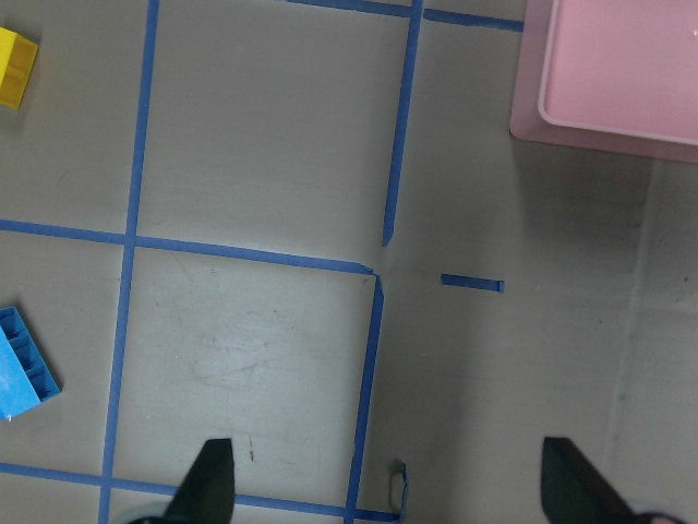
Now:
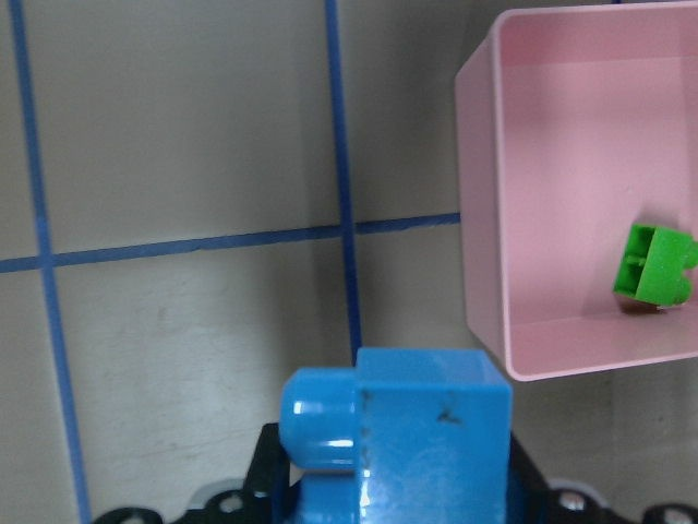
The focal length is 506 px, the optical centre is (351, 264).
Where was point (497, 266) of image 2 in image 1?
[550, 22]
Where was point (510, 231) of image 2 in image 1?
[571, 50]
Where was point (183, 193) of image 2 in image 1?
out of view
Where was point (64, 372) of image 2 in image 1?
[144, 82]
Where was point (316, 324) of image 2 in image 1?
[369, 95]
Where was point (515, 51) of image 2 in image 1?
out of view
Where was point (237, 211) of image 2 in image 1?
out of view
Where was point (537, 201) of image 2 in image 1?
[602, 27]
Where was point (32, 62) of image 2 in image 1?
out of view
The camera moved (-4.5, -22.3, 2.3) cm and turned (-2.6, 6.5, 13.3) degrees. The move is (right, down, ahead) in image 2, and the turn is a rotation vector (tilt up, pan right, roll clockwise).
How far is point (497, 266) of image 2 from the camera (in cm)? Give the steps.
In image 1: (550, 22)
Lens distortion: small
Without the rotation = (550, 22) rotated by (2.6, -6.5, -13.3) degrees = (429, -31)
Disparity in y = -31 - 266 = -297 px
Pixels from centre = -31 - 264 = -295 px
Depth = (focal length · move down - pixels from centre · move ahead) / disparity = (506 · (-22.3) - (-295) · 2.3) / (-297) = (-11283.8 - (-678.5)) / (-297) = -10605.3 / (-297) = 35.7 cm
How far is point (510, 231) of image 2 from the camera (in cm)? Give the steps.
In image 1: (571, 50)
Lens distortion: small
Without the rotation = (571, 50) rotated by (2.6, -6.5, -13.3) degrees = (454, -7)
Disparity in y = -7 - 231 = -238 px
Pixels from centre = -7 - 264 = -271 px
Depth = (focal length · move down - pixels from centre · move ahead) / disparity = (506 · (-22.3) - (-271) · 2.3) / (-238) = (-11283.8 - (-623.3)) / (-238) = -10660.5 / (-238) = 44.8 cm
